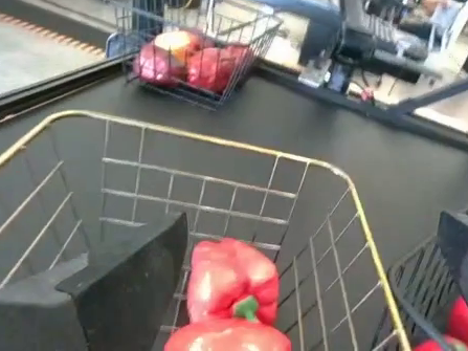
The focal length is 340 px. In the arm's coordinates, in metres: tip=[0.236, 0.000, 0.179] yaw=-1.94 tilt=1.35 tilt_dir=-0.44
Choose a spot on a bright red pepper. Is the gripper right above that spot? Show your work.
Bright red pepper: pixel (234, 279)
Where the gripper would land: below the picture
Error right in the picture ≈ -0.008 m
Error up in the picture ≈ 0.075 m
Picture right, in the arm's axes = (cos(yaw), sin(yaw)) = (cos(-1.94), sin(-1.94)) = (-0.361, -0.933)
Picture up, in the arm's axes = (-sin(yaw), cos(yaw)) = (0.933, -0.361)
Move = error right × picture right + error up × picture up = -0.008 × (-0.361, -0.933) + 0.075 × (0.933, -0.361) = (0.073, -0.020) m
Goal = tip + move = (0.236, 0.000) + (0.073, -0.020) = (0.309, -0.020) m
Distance to move = √(0.073² + (-0.020)²) = 0.076 m
Lined up (within 0.02 m)? 0.076 ≥ 0.02, so no
